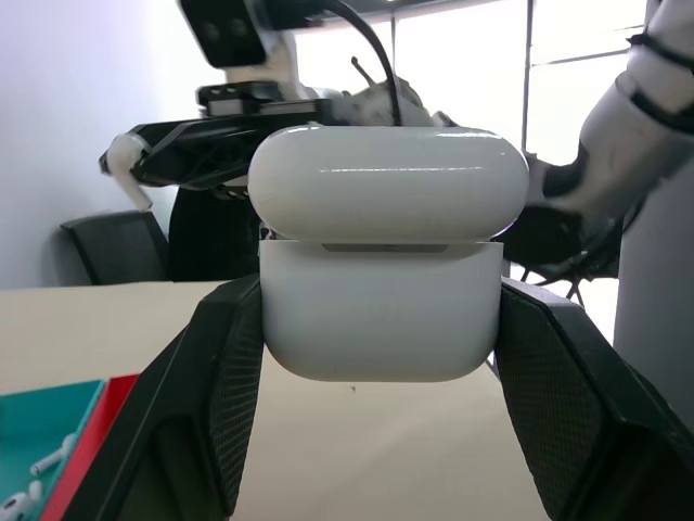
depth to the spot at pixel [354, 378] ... 0.089m
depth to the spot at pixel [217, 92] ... 0.217m
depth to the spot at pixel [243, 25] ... 0.194m
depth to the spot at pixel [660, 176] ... 0.294m
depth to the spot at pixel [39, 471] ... 0.280m
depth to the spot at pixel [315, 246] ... 0.085m
